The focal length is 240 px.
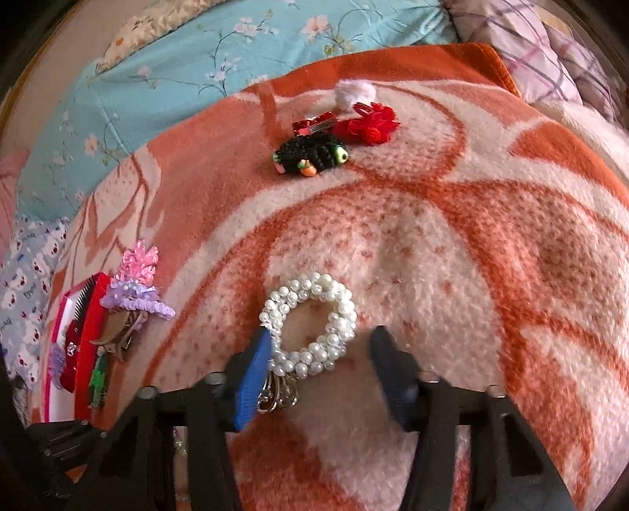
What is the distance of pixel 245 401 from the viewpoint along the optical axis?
0.07m

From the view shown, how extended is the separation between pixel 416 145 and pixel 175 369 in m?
0.27

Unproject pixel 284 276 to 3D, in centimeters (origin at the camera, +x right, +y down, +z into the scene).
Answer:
(-2.2, 0.4, 15.8)

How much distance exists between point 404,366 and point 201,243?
0.21 meters

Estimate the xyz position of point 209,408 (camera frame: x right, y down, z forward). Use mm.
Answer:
(-33, 42, 59)

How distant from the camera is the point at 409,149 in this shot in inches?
7.16

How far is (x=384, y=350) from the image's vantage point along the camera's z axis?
0.09 meters

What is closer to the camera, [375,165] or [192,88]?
[375,165]

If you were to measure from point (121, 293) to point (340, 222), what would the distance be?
0.19 metres

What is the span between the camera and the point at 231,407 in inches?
2.47

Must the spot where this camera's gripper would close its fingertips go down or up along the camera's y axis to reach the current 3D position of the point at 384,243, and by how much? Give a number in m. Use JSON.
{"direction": "up", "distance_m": 0.053}

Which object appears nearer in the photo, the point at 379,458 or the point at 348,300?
the point at 379,458

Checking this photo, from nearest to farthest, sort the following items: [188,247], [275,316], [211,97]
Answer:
[275,316], [188,247], [211,97]

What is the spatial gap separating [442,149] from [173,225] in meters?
0.32

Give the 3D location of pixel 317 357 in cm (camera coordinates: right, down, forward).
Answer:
(-0.1, 4.1, 10.9)

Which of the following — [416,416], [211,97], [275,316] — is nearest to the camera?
[416,416]

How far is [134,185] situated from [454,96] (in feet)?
1.96

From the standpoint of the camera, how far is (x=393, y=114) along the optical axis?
0.19 m

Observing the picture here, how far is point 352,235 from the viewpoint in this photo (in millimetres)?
157

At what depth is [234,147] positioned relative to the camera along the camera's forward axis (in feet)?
0.97

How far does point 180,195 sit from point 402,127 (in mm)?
309

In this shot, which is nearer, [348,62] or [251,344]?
[251,344]

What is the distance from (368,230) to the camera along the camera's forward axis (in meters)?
0.15

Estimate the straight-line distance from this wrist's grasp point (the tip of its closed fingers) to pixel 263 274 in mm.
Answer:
62

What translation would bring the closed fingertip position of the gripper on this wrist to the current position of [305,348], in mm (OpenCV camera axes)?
(-8, 2, -15)

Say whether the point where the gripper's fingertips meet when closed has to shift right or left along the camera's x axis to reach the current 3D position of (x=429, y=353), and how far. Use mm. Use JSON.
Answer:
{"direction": "right", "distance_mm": 48}

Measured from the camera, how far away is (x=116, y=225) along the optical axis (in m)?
0.36
